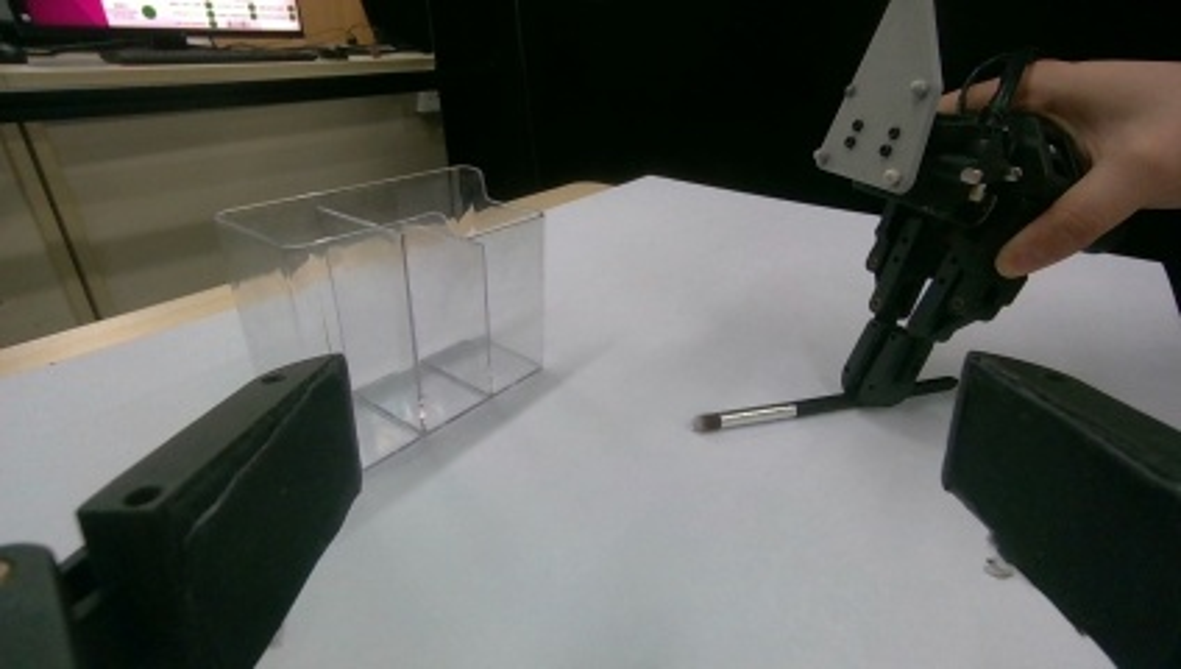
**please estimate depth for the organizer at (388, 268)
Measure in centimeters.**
22.8 cm

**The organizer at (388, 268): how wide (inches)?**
5.2 in

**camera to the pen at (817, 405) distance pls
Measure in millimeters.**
298 mm

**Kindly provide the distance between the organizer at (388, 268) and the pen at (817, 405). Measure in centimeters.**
20.9 cm

